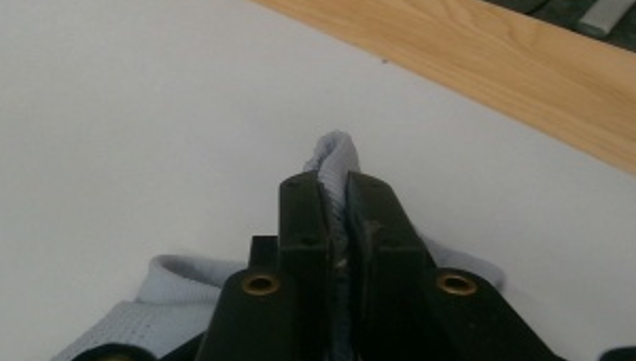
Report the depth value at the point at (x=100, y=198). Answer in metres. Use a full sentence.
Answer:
The depth of the point at (x=100, y=198) is 0.201 m.
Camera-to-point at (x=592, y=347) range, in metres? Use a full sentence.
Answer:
The camera sees the point at (x=592, y=347) at a depth of 0.156 m.
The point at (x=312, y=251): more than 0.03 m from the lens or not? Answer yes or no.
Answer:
Yes
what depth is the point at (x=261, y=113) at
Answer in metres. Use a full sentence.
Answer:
From the lens, the point at (x=261, y=113) is about 0.225 m away.
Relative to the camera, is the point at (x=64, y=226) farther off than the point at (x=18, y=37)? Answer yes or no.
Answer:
No
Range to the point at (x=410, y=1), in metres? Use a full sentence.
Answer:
The range from the camera to the point at (x=410, y=1) is 0.301 m.
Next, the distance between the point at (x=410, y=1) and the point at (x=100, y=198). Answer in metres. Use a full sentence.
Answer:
From the point at (x=410, y=1) to the point at (x=100, y=198) it is 0.222 m.
